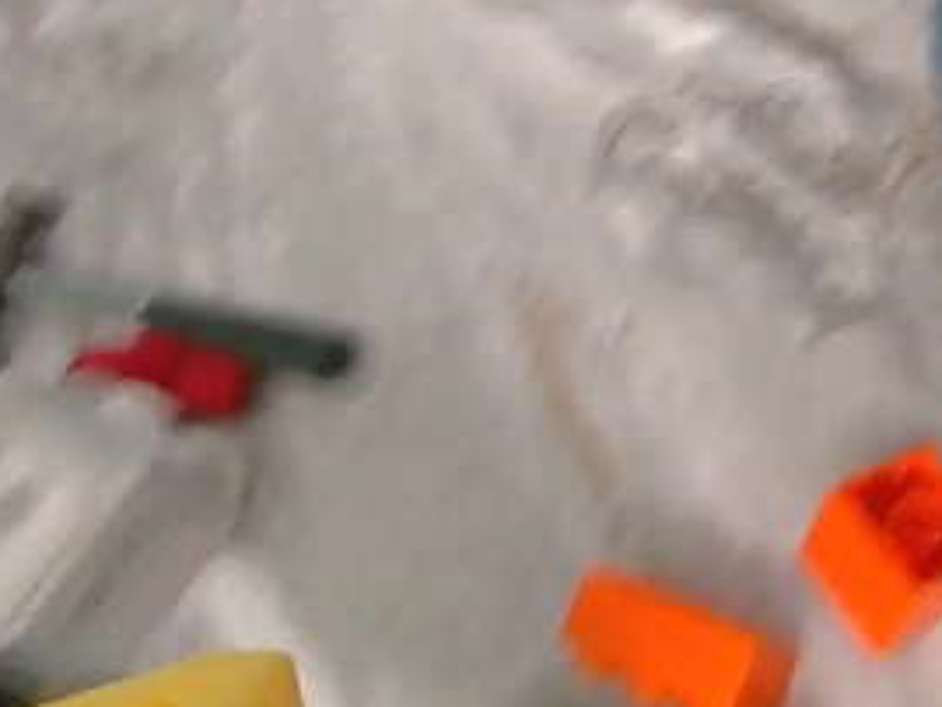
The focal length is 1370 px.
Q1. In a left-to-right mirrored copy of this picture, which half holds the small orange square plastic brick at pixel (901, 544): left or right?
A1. left

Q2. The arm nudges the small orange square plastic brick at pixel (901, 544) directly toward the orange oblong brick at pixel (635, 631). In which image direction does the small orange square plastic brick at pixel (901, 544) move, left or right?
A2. left

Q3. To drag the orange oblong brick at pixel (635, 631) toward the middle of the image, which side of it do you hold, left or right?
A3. left

